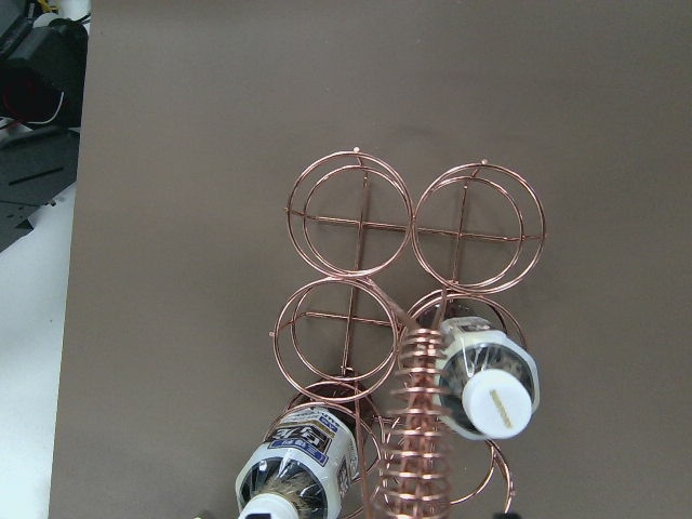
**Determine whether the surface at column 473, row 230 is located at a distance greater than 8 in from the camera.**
Yes

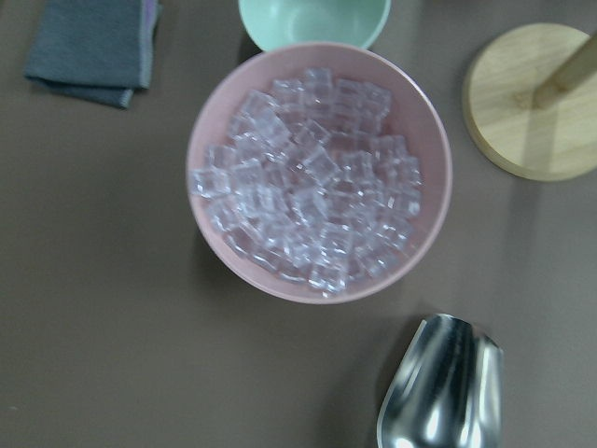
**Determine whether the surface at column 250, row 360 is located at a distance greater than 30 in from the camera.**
No

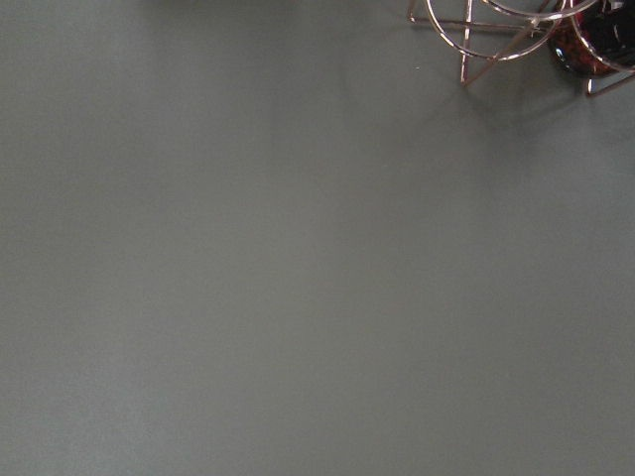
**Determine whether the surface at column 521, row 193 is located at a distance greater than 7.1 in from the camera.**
Yes

